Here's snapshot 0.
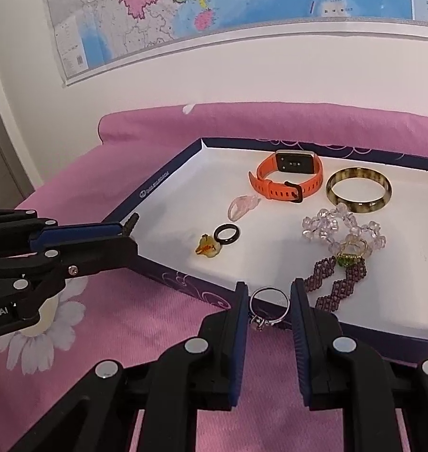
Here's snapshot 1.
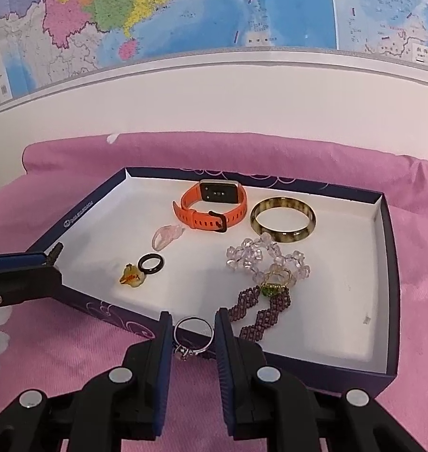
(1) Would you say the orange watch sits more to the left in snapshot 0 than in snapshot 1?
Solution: no
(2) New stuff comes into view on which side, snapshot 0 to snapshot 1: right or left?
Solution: right
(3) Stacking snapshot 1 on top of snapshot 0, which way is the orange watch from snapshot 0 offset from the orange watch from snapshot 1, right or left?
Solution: right
